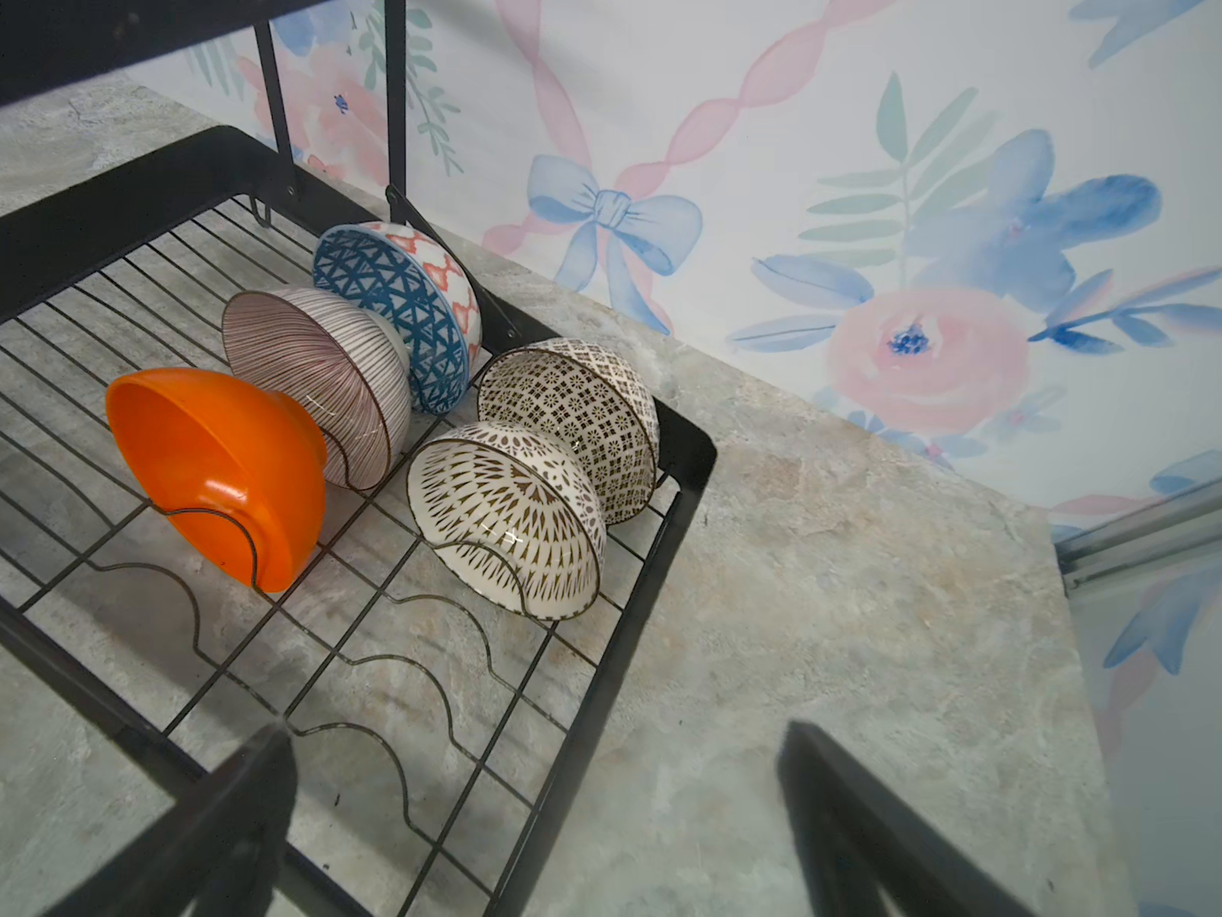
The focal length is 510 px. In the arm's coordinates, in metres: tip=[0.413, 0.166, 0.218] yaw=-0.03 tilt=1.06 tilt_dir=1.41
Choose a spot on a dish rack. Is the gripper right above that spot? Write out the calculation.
Dish rack: pixel (444, 704)
Going straight down, the gripper lands at: (444, 797)
Offset right in the image ≈ -0.003 m
Offset up in the image ≈ 0.040 m
Image right, in the arm's axes = (cos(yaw), sin(yaw)) = (cos(-0.03), sin(-0.03)) = (1.000, -0.030)
Image up, in the arm's axes = (-sin(yaw), cos(yaw)) = (0.030, 1.000)
Move = offset right * image right + offset up * image up = -0.003 * (1.000, -0.030) + 0.040 * (0.030, 1.000) = (-0.002, 0.040) m
Target = tip + move = (0.413, 0.166) + (-0.002, 0.040) = (0.411, 0.206) m
Length of the move = sqrt((-0.002)^2 + 0.040^2) = 0.040 m
Lined up (within 0.02 m)? 0.040 >= 0.02, so no
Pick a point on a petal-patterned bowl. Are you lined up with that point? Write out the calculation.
Petal-patterned bowl: pixel (505, 504)
Going straight down, the gripper lands at: (444, 797)
Offset right in the image ≈ 0.021 m
Offset up in the image ≈ 0.141 m
Image right, in the arm's axes = (cos(yaw), sin(yaw)) = (cos(-0.03), sin(-0.03)) = (1.000, -0.030)
Image up, in the arm's axes = (-sin(yaw), cos(yaw)) = (0.030, 1.000)
Move = offset right * image right + offset up * image up = 0.021 * (1.000, -0.030) + 0.141 * (0.030, 1.000) = (0.025, 0.140) m
Target = tip + move = (0.413, 0.166) + (0.025, 0.140) = (0.438, 0.306) m
Length of the move = sqrt(0.025^2 + 0.140^2) = 0.142 m
Lined up (within 0.02 m)? 0.142 >= 0.02, so no
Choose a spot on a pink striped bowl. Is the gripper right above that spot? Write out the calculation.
Pink striped bowl: pixel (306, 345)
Going straight down, the gripper lands at: (444, 797)
Offset right in the image ≈ -0.105 m
Offset up in the image ≈ 0.215 m
Image right, in the arm's axes = (cos(yaw), sin(yaw)) = (cos(-0.03), sin(-0.03)) = (1.000, -0.030)
Image up, in the arm's axes = (-sin(yaw), cos(yaw)) = (0.030, 1.000)
Move = offset right * image right + offset up * image up = -0.105 * (1.000, -0.030) + 0.215 * (0.030, 1.000) = (-0.099, 0.218) m
Target = tip + move = (0.413, 0.166) + (-0.099, 0.218) = (0.314, 0.384) m
Length of the move = sqrt((-0.099)^2 + 0.218^2) = 0.239 m
Lined up (within 0.02 m)? 0.239 >= 0.02, so no
